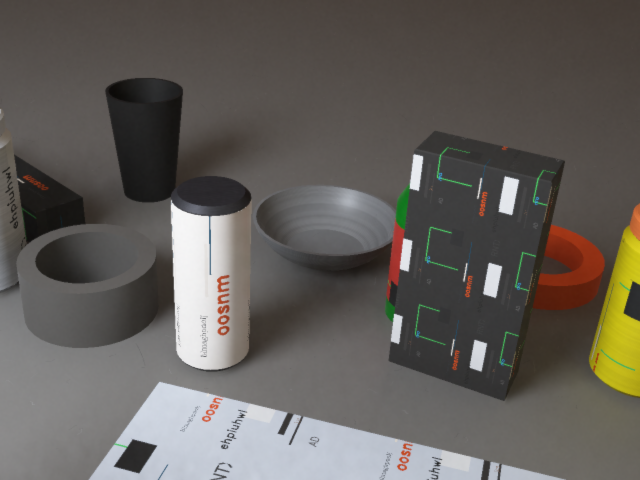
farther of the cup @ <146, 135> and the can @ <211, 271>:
the cup
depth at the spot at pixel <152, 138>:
0.771 meters
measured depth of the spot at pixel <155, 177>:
0.796 meters
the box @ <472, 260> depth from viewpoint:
0.543 meters
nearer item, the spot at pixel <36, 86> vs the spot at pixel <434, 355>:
the spot at pixel <434, 355>
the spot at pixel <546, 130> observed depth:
1.039 meters
